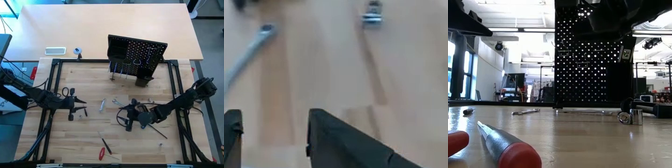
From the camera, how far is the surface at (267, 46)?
The camera is 391 mm from the surface at (267, 46).
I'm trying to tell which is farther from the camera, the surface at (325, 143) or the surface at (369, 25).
Farther: the surface at (369, 25)
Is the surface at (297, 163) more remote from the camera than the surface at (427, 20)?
no
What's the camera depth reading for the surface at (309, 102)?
Looks like 337 mm.
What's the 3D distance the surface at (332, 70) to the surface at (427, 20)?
~126 mm
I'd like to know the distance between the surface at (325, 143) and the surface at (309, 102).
Close to 248 mm.
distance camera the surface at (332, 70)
366 mm, roughly.
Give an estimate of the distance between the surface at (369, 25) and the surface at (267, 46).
Straight line: 118 mm.
